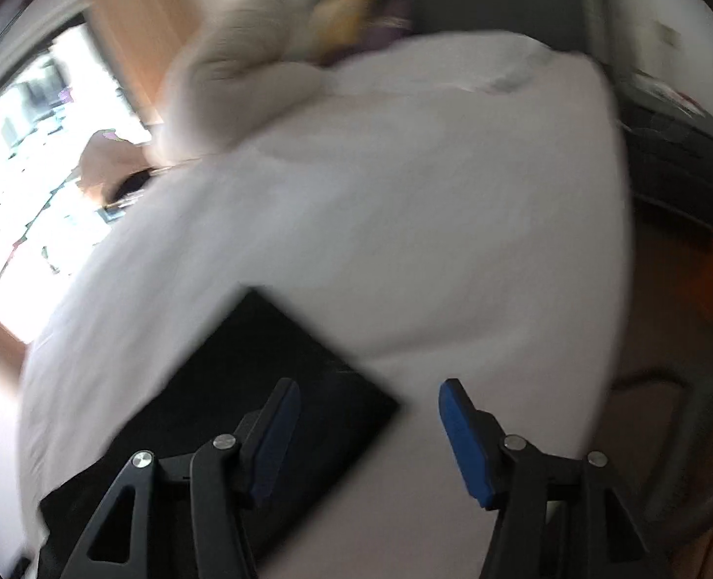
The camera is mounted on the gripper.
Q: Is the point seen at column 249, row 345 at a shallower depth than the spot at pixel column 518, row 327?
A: No.
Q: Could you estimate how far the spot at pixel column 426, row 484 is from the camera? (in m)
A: 0.139 meters.
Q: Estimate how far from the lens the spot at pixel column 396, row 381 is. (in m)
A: 0.188 meters.
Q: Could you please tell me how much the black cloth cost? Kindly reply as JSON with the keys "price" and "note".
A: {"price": null, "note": "The price can't be told from the photo."}
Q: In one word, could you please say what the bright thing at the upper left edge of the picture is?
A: Window
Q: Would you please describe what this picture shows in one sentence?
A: A blurry, tilted view from a gripper's camera shows a black cloth lying on a large white-covered surface that looks like a bed, with a bright window at the left and the gripper's two fingers with blue pads at the bottom.
